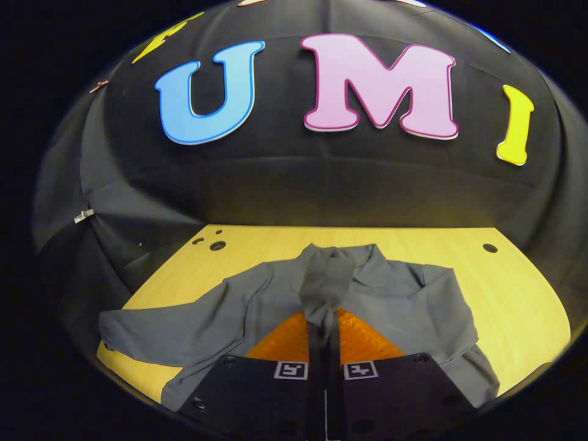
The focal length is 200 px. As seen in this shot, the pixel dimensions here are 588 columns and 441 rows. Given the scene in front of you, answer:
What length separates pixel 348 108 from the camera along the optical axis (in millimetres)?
331

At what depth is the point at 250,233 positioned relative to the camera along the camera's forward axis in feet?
2.009

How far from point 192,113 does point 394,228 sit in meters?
0.669

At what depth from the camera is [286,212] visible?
1.853 ft

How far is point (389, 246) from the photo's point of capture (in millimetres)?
469

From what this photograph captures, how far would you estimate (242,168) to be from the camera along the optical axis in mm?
470

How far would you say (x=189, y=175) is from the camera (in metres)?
0.494

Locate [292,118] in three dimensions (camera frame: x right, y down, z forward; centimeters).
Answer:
(-1.0, -24.5, 36.6)

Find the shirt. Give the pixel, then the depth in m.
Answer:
(391,293), 0.318 m

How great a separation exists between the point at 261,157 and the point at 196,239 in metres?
0.393

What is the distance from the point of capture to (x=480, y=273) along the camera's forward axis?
11.50 inches

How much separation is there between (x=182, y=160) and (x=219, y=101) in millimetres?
216

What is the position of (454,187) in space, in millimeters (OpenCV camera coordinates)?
(431, -110, 397)

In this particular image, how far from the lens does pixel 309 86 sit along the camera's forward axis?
310 millimetres

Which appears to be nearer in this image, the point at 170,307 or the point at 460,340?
the point at 460,340

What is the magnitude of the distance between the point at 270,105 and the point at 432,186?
17.96 inches

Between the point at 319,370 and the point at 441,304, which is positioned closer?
the point at 319,370

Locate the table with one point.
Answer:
(514, 305)
